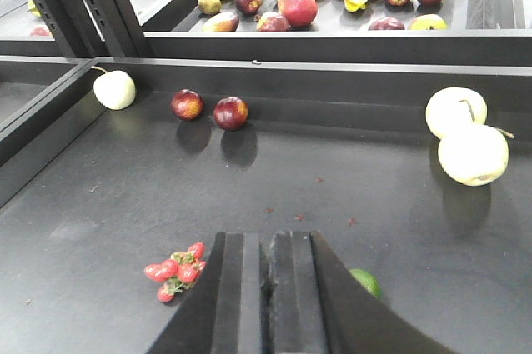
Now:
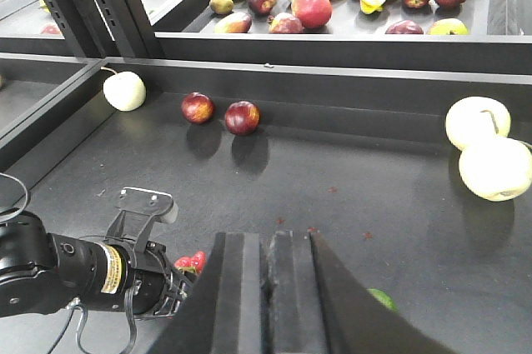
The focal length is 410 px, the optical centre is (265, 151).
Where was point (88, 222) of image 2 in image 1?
[81, 217]
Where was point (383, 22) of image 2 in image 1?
[367, 20]
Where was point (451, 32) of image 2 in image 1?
[431, 28]
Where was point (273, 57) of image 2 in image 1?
[261, 54]
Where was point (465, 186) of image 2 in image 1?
[445, 172]
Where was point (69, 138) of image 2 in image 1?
[61, 137]
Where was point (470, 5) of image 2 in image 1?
[450, 2]
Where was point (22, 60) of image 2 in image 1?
[11, 62]
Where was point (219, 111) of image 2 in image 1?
[208, 107]
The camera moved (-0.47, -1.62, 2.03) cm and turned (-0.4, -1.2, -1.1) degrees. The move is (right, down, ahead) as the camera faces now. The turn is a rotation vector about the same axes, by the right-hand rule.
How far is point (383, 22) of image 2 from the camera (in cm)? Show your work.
Match in image 1: (367, 20)
Lens distortion: small
Corrected for the turn = (367, 20) rotated by (0.4, 1.2, 1.1) degrees = (379, 18)
Shift in x = 379 - 383 = -4 px, too small to triangulate
Estimated depth ≈ 98.0 cm
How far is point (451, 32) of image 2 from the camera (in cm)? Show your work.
Match in image 1: (431, 28)
Lens distortion: small
Corrected for the turn = (431, 28) rotated by (0.4, 1.2, 1.1) degrees = (444, 27)
Shift in x = 444 - 451 = -7 px, too small to triangulate
Estimated depth ≈ 76.0 cm
